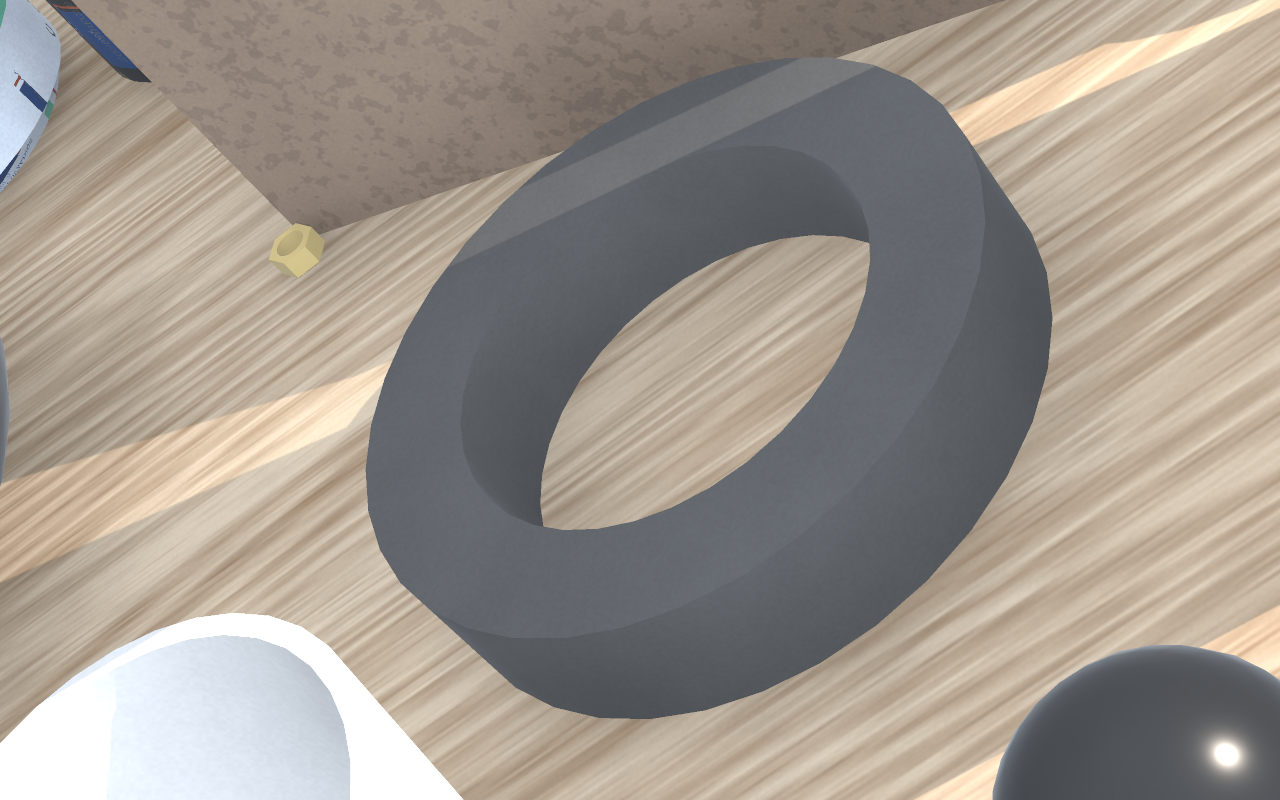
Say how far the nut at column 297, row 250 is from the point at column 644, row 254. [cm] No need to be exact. About 10 centimetres.
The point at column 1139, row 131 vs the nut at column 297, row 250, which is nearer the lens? The point at column 1139, row 131.
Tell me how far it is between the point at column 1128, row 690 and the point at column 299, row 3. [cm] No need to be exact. About 24 centimetres.
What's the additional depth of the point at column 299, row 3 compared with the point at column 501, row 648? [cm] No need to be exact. About 8 centimetres.
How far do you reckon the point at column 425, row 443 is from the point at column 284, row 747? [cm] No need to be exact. About 11 centimetres.
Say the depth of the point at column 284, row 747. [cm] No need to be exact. About 30 centimetres.
